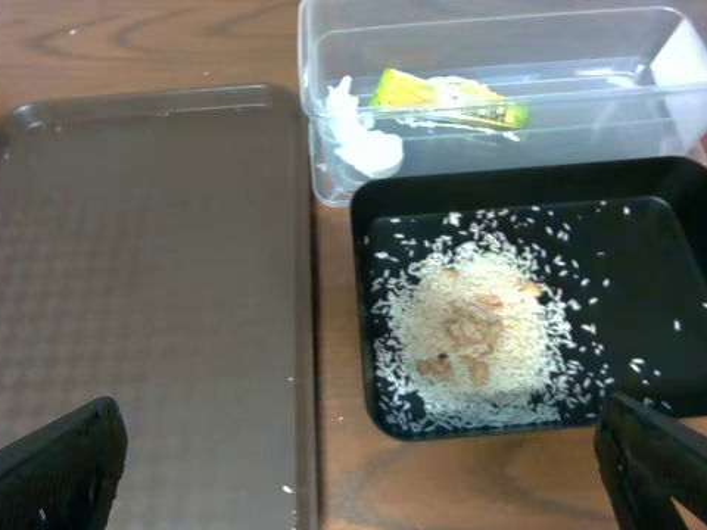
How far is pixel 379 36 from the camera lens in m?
0.386

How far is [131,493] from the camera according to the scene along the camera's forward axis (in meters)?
0.305

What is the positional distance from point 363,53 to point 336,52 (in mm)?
23

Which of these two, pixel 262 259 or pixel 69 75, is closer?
pixel 262 259

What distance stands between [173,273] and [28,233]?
13.6cm

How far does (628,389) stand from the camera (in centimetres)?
32.1

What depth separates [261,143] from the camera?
427 mm

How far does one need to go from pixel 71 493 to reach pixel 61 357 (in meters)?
0.314

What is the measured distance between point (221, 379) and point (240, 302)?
5.8 centimetres

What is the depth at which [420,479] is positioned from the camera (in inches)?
12.02

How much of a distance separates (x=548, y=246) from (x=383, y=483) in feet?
0.695

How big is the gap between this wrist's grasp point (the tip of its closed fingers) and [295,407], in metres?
0.242

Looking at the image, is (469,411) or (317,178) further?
(317,178)

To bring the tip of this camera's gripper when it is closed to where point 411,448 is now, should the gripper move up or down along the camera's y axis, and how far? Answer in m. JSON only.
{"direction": "down", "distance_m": 0.086}

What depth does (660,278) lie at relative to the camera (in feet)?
1.163

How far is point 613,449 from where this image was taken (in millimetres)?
90

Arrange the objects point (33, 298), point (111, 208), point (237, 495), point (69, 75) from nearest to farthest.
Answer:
point (237, 495) → point (33, 298) → point (111, 208) → point (69, 75)

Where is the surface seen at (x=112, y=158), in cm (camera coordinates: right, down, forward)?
(-21.7, -9.6, 42.6)

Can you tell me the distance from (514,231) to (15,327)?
39.0 cm

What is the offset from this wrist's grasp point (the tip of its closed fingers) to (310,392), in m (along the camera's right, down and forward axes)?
(-0.029, 0.053, 0.234)

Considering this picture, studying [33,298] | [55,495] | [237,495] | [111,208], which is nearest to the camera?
[55,495]

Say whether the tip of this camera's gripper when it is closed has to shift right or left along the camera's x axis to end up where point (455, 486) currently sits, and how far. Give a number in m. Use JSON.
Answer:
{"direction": "right", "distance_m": 0.066}

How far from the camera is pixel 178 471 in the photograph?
1.018 feet

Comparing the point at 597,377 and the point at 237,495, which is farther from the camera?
the point at 597,377

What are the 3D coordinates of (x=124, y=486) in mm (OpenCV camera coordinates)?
(-148, 144, 307)

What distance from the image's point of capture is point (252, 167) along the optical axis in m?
0.416

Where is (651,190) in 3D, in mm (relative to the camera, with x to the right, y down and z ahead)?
(238, -59, 380)
